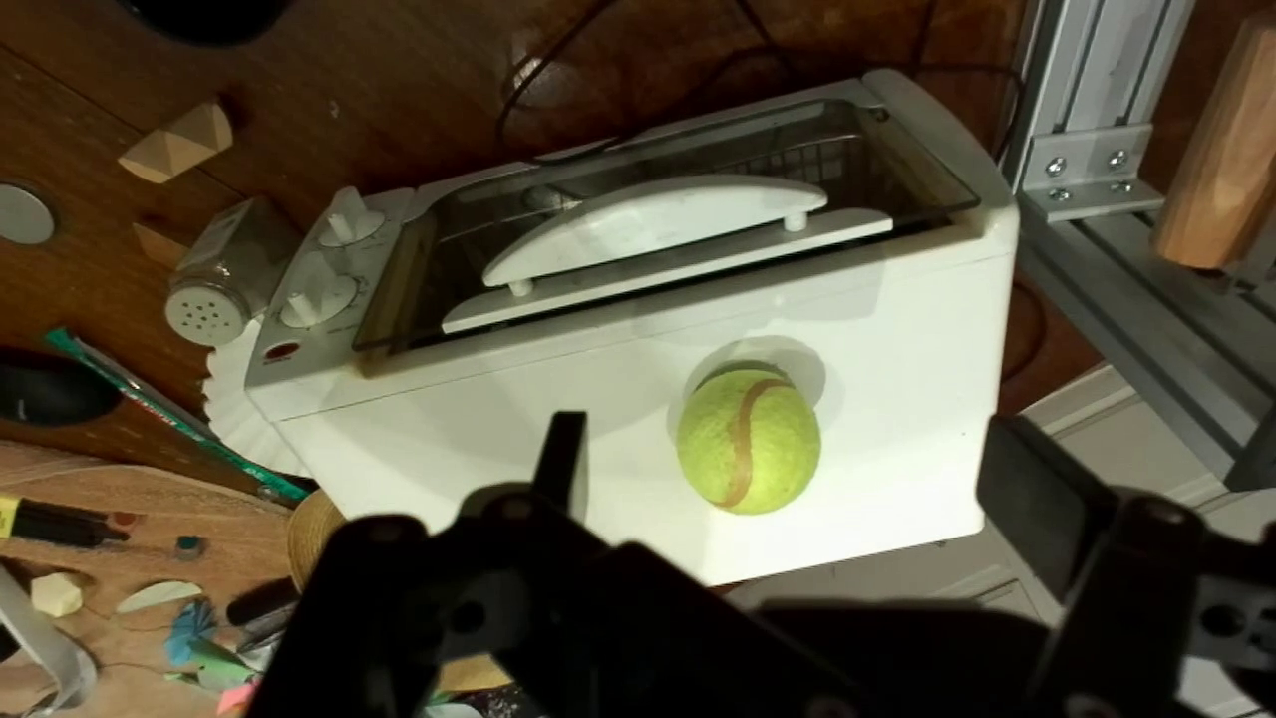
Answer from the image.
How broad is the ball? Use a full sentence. The real width of the ball is roughly 6.2 centimeters.
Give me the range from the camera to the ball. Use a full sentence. The picture puts the ball at a depth of 30.8 centimeters.
